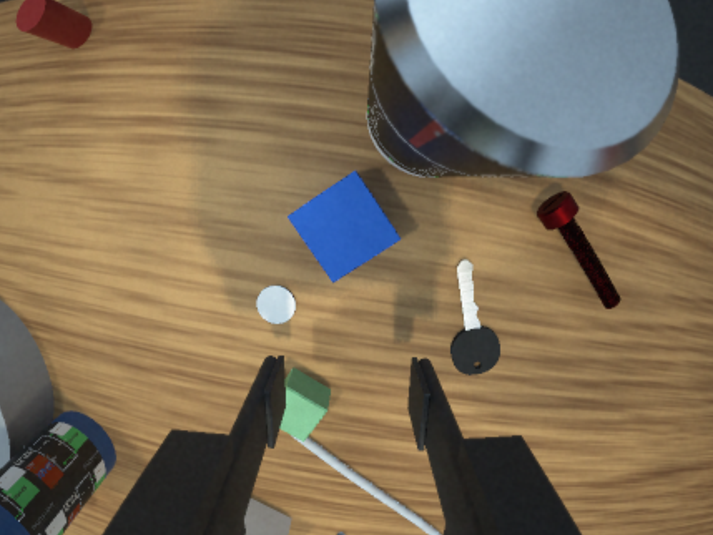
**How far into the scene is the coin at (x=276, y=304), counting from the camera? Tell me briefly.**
Maybe 19.6 cm.

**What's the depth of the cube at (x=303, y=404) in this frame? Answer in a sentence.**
The camera is 18.5 cm from the cube at (x=303, y=404).

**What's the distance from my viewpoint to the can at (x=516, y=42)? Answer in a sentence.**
I'd estimate 5.1 cm.

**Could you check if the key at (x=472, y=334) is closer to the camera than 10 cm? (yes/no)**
no

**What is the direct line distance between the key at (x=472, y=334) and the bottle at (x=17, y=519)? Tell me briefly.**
approx 23.9 cm

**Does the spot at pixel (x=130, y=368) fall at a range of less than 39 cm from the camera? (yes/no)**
yes

